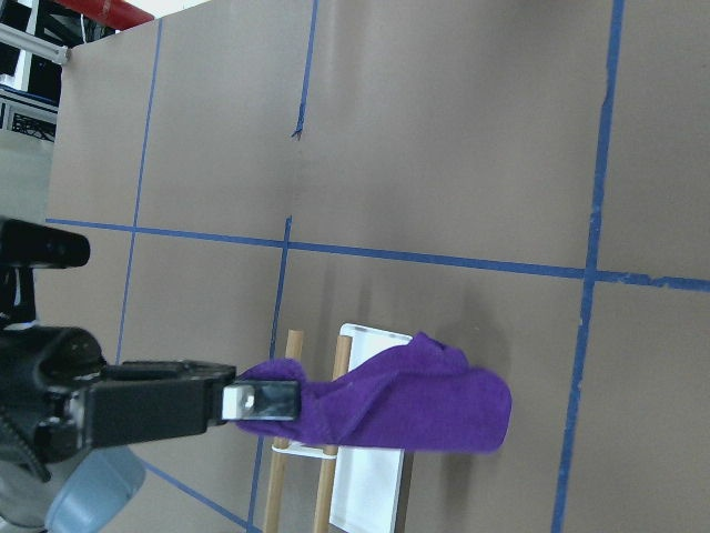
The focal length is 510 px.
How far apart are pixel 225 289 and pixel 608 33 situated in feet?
1.951

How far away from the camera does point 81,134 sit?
1122 mm

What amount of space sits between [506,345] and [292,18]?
55.2 centimetres

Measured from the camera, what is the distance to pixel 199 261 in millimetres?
837

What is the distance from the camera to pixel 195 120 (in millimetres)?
869

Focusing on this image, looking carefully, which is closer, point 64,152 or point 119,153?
point 119,153

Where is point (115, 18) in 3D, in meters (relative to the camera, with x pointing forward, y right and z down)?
(1.109, -0.521, -0.534)

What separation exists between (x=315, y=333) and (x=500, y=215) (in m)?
0.285

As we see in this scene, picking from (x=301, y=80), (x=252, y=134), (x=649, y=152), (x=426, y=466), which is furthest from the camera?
(x=252, y=134)

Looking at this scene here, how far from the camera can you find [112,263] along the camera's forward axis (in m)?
1.003

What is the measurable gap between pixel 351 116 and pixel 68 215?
79.0cm

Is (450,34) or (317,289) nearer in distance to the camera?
(450,34)

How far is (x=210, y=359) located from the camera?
2.629 feet

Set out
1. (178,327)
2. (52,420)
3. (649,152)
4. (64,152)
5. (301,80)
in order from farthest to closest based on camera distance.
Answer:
(64,152) > (178,327) > (301,80) > (649,152) > (52,420)

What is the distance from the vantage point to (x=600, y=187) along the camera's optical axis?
47.8cm

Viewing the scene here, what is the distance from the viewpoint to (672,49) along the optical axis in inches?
17.69

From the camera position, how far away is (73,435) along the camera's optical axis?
0.846ft

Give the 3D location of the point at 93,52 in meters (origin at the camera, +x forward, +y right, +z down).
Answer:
(1.117, -0.573, -0.463)

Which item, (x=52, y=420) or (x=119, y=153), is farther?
(x=119, y=153)

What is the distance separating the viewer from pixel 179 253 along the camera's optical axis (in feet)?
2.856

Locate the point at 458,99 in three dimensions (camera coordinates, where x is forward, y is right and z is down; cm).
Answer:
(57.3, 11.4, -18.5)

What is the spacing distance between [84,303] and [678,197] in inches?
41.43
